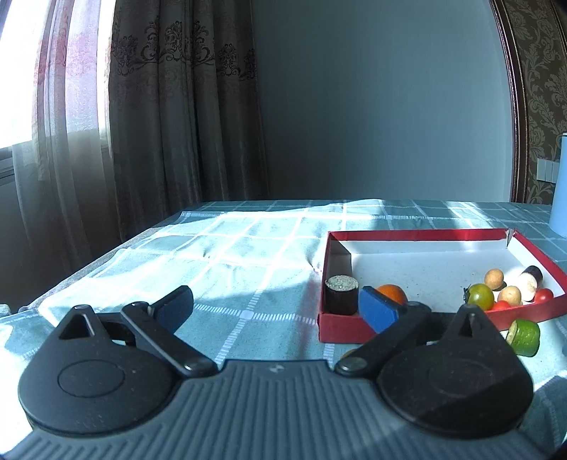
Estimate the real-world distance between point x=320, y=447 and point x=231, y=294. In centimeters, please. 27.2
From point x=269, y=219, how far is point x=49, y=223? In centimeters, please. 64.8
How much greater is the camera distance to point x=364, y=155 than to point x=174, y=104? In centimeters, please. 34.0
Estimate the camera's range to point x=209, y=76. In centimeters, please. 93.8
